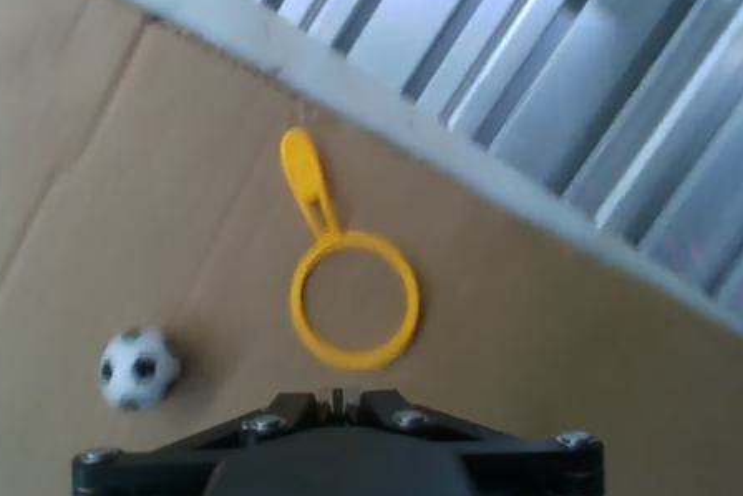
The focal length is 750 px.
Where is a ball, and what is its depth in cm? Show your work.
Position in the image: (141, 360)
Edge pixels: (100, 369), (179, 369)
Size in pixels = 179 - 100 = 79 px
Actual size ≈ 3.5 cm
Depth = focal length × actual size / size in pixels = 750 × 3.5 / 79 = 33.2 cm
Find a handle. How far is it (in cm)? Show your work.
Position in the image: (301, 161)
Edge pixels: (291, 130), (323, 238)
Size in pixels = √((323 - 291)² + (238 - 130)²) = 113 px
Actual size ≈ 5.3 cm
Depth = focal length × actual size / size in pixels = 750 × 5.3 / 113 = 35.2 cm
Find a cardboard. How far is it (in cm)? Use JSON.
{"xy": [57, 209], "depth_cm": 36.8}
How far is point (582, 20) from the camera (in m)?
0.338
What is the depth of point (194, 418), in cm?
36.2
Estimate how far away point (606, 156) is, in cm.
33.9
